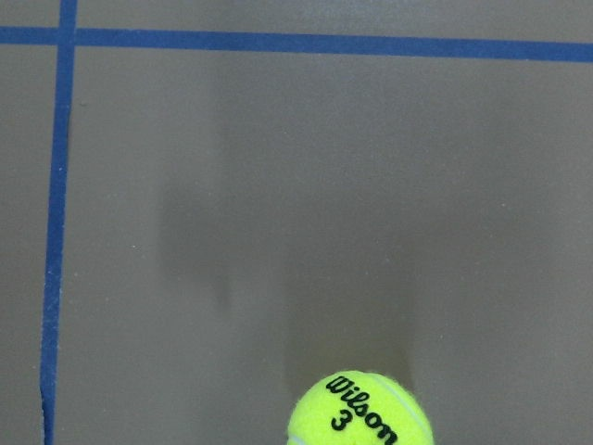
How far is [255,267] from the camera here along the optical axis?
242mm

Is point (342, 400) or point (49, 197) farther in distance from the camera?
point (49, 197)

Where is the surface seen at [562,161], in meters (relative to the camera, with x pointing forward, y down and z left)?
(0.231, -0.032, -0.144)

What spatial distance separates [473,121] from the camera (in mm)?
233

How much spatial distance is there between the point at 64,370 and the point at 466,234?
243 mm

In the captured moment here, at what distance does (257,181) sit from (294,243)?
4.1 cm

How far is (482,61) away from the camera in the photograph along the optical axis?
23.2 cm

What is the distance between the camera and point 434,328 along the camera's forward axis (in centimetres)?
23.7

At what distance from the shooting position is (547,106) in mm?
230

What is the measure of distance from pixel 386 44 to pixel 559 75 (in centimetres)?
9.4

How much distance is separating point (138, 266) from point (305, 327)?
10.2 centimetres

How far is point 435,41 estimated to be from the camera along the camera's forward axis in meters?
0.233

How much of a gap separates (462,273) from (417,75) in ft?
0.367

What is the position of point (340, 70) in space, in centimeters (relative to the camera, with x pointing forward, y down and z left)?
(23.6, -8.3, -2.4)

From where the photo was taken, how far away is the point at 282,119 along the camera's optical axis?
239 mm

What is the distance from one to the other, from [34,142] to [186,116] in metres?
0.091

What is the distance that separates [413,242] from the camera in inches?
9.31

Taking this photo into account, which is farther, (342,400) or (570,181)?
(570,181)

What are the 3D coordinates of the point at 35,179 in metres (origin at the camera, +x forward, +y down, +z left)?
(0.247, -0.024, 0.151)

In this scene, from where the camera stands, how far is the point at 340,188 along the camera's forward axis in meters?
0.238
